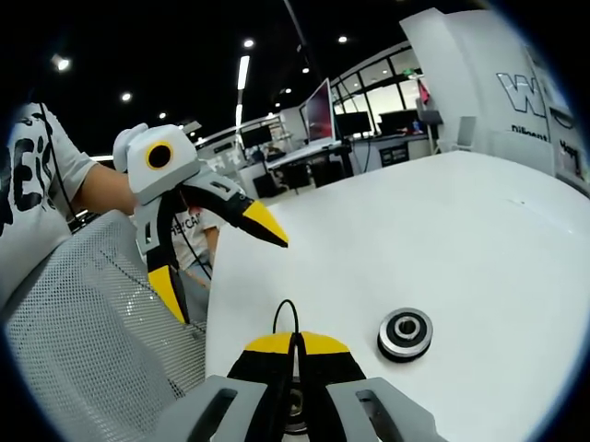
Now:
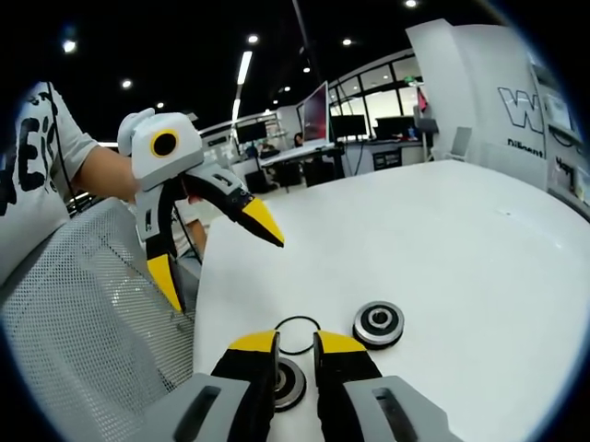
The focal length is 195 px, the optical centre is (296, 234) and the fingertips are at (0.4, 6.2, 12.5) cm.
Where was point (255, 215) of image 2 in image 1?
[258, 218]
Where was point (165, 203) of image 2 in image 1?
[164, 215]
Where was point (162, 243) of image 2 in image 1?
[163, 255]
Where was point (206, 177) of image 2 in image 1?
[203, 185]
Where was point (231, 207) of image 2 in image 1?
[232, 213]
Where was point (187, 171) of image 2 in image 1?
[184, 182]
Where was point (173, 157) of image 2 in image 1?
[169, 168]
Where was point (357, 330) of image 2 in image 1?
[382, 341]
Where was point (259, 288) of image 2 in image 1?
[270, 295]
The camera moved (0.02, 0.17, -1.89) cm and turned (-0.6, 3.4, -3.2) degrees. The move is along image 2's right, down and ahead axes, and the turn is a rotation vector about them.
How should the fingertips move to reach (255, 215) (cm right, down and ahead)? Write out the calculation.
Match in image 1: (258, 218)
Lens distortion: small
With the camera's turn undone = (258, 218) rotated by (0.6, -3.4, 3.2) degrees = (247, 213)
Disparity in x = 247 - 255 = -8 px, too small to triangulate
Depth by eye ≈ 16.3 cm
Right of the camera = (x - centre x) · depth / focal length = (255 - 296) · 16.3 / 195 = -3.4 cm
Down from the camera = (y - centre y) · depth / focal length = (215 - 234) · 16.3 / 195 = -1.6 cm
From the fingertips = (right, down, depth) - fingertips = (-3.4, -1.6, 16.3) - (0.4, 6.2, 12.5) = (-3.8, -7.8, 3.8) cm
If I closed now, would that point be between the fingertips? no
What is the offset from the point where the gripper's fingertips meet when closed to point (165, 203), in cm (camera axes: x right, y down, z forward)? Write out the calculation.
Match in image 1: (164, 215)
Lens distortion: significant, but it mostly cancels in the depth
With the camera's turn undone = (164, 215) rotated by (0.6, -3.4, 3.2) degrees = (148, 204)
Disparity in x = 148 - 165 = -17 px
Pixels from centre = 148 - 296 = -148 px
Depth = (focal length · move right - pixels from centre · move ahead) / disparity = (195 · 0.02 - (-148) · (-1.89)) / (-17) = (3.9 - 279.72) / (-17) = -275.82 / (-17) = 16.2 cm
Right of the camera ≈ -13.2 cm
Down from the camera ≈ -3.2 cm
From the fingertips = (right, down, depth) - fingertips = (-13.2, -3.2, 16.2) - (0.4, 6.2, 12.5) = (-13.6, -9.4, 3.7) cm
If I closed now, would that point be between the fingertips? no
